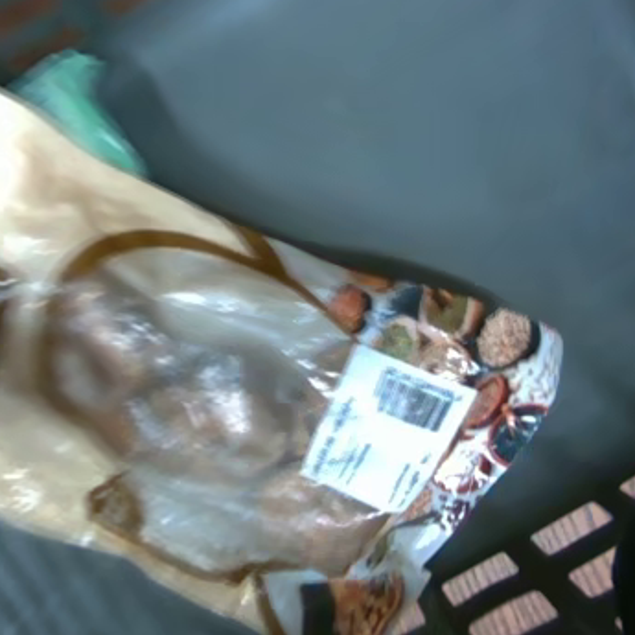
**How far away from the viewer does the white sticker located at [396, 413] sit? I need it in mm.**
188

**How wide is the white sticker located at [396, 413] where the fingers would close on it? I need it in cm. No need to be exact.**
4

